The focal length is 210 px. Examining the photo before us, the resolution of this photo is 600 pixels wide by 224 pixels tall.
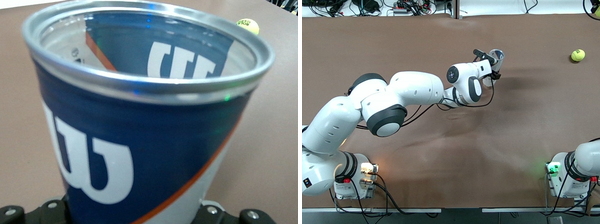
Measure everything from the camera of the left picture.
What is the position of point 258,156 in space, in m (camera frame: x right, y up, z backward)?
(0.171, -0.070, -0.326)

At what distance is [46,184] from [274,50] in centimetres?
64.2

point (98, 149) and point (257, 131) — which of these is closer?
point (98, 149)

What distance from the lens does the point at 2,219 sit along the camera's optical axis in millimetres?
91

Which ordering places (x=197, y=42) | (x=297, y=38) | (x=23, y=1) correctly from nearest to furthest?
1. (x=197, y=42)
2. (x=23, y=1)
3. (x=297, y=38)

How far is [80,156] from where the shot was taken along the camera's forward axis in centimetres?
7.8

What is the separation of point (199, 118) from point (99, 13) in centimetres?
9.5

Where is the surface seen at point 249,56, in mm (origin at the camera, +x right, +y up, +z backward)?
(52, 29, -109)

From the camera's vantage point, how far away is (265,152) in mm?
335

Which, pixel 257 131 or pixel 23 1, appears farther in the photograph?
pixel 23 1

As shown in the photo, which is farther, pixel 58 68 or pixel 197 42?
pixel 197 42

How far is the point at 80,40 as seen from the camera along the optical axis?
0.398 ft

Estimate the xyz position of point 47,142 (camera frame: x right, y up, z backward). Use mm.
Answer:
(-134, -40, -273)

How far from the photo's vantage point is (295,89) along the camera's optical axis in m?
0.476

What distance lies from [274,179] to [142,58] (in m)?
0.282

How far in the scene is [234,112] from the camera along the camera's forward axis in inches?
3.22

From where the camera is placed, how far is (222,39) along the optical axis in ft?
0.405

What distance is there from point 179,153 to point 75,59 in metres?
0.083

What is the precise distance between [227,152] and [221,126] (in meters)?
0.265

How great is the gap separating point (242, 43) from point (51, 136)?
0.257 metres

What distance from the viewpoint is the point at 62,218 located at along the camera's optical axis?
0.096m

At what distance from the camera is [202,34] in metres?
0.130

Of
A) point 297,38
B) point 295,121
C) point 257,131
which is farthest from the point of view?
point 297,38
